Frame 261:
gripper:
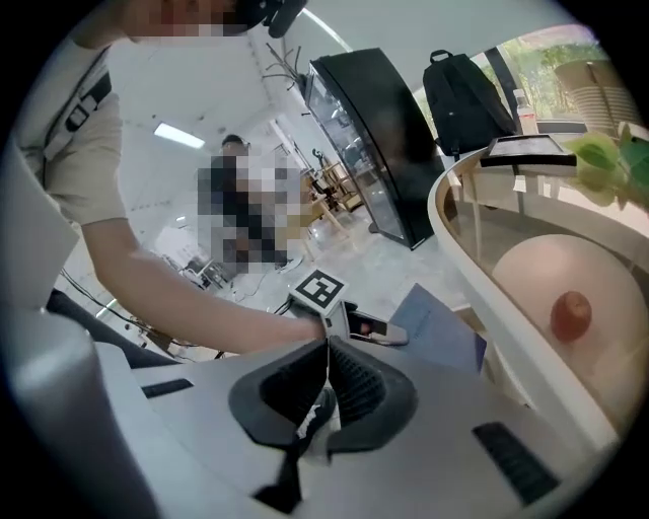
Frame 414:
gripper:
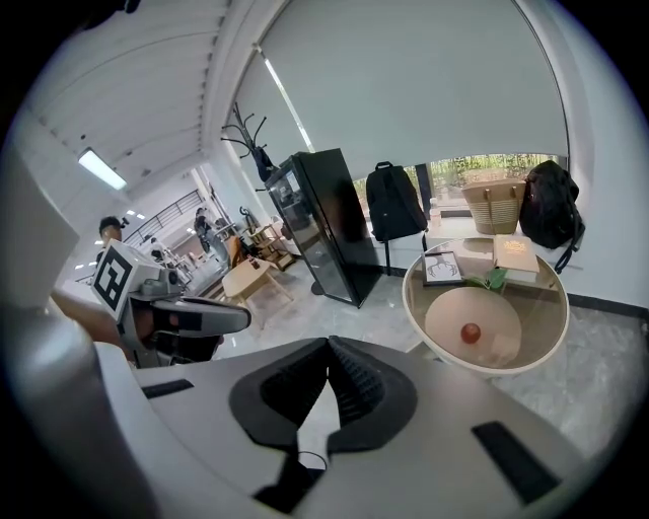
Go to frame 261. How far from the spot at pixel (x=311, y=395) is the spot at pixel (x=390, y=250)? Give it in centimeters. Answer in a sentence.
The direct distance between the spot at pixel (x=390, y=250) and the spot at pixel (x=311, y=395) works out to 99.2 cm.
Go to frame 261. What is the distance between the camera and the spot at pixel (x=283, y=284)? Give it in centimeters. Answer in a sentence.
Measured from the camera, the spot at pixel (x=283, y=284) is 160.9 cm away.
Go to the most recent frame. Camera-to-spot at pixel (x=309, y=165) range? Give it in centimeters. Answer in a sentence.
The spot at pixel (x=309, y=165) lies at roughly 75.0 cm from the camera.
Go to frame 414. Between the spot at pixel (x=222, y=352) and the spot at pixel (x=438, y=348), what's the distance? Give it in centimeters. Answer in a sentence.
The segment joining the spot at pixel (x=222, y=352) and the spot at pixel (x=438, y=348) has a length of 193.6 cm.
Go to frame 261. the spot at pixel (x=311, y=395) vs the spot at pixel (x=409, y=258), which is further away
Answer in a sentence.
Comparing how far the spot at pixel (x=311, y=395) and the spot at pixel (x=409, y=258) are from the camera, the farther is the spot at pixel (x=409, y=258).
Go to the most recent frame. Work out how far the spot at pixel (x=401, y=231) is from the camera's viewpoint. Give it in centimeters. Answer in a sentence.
The estimated depth of the spot at pixel (x=401, y=231) from the camera is 96.5 cm.
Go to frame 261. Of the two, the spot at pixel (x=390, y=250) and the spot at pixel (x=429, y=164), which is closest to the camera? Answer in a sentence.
Of the spot at pixel (x=390, y=250) and the spot at pixel (x=429, y=164), the shallower in depth is the spot at pixel (x=429, y=164).
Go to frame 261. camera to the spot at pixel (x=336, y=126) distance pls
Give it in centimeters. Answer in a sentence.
The depth of the spot at pixel (x=336, y=126) is 67.6 cm.
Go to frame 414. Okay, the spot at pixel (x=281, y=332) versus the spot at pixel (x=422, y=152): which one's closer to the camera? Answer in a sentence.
When the spot at pixel (x=281, y=332) and the spot at pixel (x=422, y=152) are compared by distance to the camera, the closer is the spot at pixel (x=422, y=152).
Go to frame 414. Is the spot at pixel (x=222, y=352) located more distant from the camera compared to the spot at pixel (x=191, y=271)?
No
